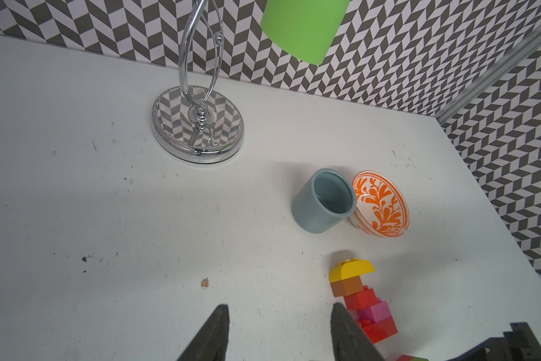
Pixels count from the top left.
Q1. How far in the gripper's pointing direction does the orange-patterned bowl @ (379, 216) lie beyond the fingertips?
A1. 0.259 metres

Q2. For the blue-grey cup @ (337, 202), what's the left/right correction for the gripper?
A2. right: 0.107 metres

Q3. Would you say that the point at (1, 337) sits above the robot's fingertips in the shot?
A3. no

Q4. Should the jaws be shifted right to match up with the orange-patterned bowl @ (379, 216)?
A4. yes

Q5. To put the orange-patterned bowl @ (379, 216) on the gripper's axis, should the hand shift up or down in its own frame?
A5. down

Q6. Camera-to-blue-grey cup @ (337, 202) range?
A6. 0.323 metres

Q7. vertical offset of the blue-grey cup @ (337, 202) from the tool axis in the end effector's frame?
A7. down: 0.068 metres

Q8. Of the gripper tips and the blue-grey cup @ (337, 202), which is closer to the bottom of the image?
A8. the gripper tips

